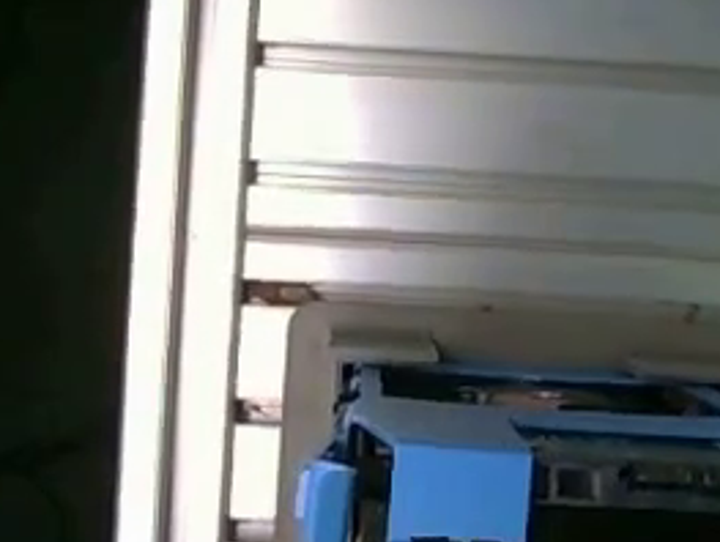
Which is nearest the camera out of pixel x=203, y=444 and pixel x=88, y=428?
A. pixel x=203, y=444
B. pixel x=88, y=428
A

Which is nearest the camera out of pixel x=173, y=45 and pixel x=4, y=526?
A. pixel x=173, y=45
B. pixel x=4, y=526
A

Which is nearest the camera out of pixel x=611, y=247 and pixel x=581, y=466?
A. pixel x=611, y=247
B. pixel x=581, y=466
B

Checking: how far is pixel x=507, y=502 from my camera right now?
A. 207 mm
B. 1336 mm
C. 718 mm
D. 385 mm
A

Give an estimate of the distance between pixel x=4, y=526 and pixel x=611, y=247.
A. 1029 mm
B. 530 mm
C. 3886 mm
D. 2000 mm
A

